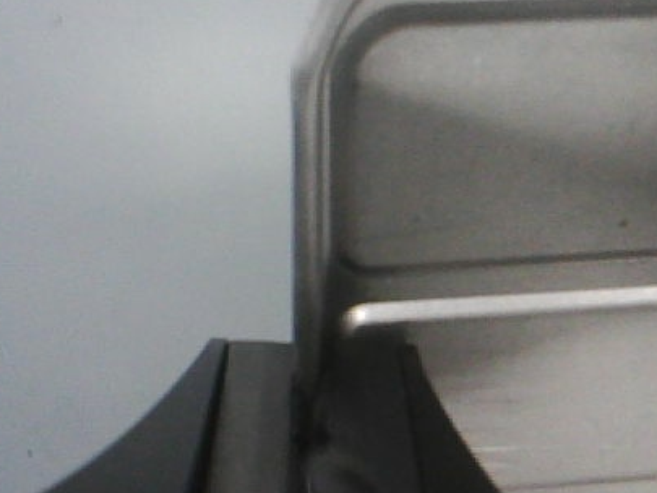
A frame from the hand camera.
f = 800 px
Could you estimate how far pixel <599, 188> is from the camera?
15.0 cm
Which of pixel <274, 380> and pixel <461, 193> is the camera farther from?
pixel <461, 193>
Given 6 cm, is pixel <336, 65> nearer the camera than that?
no
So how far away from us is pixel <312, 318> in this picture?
11.8 cm
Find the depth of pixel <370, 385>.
10.6 cm
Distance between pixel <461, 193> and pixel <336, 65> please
3.4 cm
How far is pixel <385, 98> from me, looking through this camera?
13.2 cm
